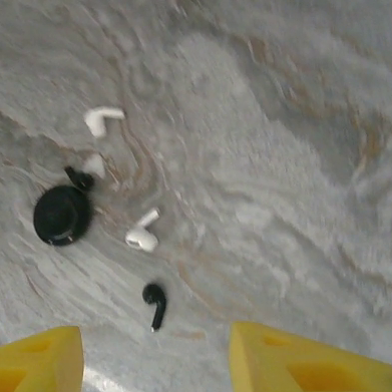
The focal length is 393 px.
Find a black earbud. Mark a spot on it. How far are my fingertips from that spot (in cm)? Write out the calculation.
Where the fingertips would meet: at (156, 343), depth ~ 9.3 cm
Black earbud: at (156, 299), depth ~ 27.2 cm
Forward = object depth - fingertip depth = 27.2 - 9.3 = 17.9 cm
Right of the fingertips ~ 0.3 cm
Down from the fingertips ~ 3.7 cm
Straight-line distance = sqrt(forward**2 + right**2 + down**2) = sqrt(17.9**2 + 0.3**2 + 3.7**2) = 18.3 cm
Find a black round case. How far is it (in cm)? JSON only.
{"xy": [62, 215], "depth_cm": 30.3}
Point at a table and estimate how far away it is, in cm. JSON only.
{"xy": [331, 104], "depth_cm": 25.4}
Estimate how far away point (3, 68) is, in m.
0.384
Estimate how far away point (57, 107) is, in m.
0.348
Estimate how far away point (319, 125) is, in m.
0.255
